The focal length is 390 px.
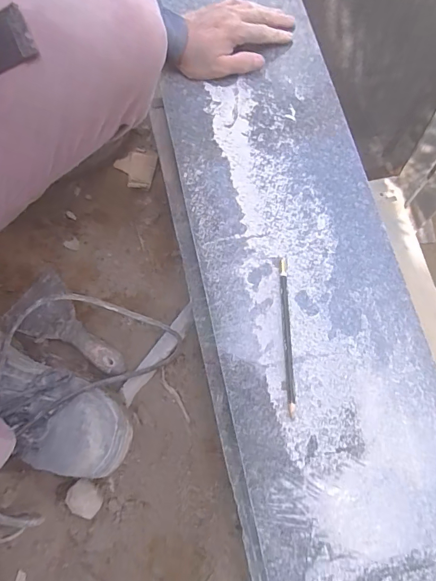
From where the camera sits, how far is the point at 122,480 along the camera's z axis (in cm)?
54.2

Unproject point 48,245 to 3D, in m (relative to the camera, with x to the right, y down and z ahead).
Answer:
(-0.267, -0.075, 0.663)

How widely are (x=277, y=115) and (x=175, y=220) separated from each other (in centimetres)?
18.4

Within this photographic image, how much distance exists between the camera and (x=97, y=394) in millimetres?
526

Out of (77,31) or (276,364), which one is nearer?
(77,31)

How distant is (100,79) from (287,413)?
33.4 cm

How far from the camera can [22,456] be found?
518 mm

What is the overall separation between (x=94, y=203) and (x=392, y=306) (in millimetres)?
503

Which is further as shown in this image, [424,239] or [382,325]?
[424,239]

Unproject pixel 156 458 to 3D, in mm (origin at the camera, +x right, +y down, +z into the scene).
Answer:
(-76, 217, 535)

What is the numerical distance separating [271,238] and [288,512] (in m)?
0.275

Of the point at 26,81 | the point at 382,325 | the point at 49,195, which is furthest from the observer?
the point at 49,195

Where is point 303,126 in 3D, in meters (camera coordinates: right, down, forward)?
(0.107, -0.204, 0.466)

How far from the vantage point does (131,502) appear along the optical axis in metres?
0.533

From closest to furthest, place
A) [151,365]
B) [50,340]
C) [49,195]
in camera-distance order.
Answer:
1. [151,365]
2. [50,340]
3. [49,195]

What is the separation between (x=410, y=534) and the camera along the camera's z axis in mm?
354

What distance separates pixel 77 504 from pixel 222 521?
7.30 inches

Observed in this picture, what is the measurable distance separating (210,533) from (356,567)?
7.46 inches

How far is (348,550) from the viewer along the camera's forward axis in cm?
36.0

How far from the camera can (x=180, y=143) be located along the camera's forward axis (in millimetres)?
485

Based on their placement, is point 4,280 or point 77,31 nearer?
point 77,31

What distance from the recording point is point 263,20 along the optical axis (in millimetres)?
480

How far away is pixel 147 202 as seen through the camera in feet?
2.152
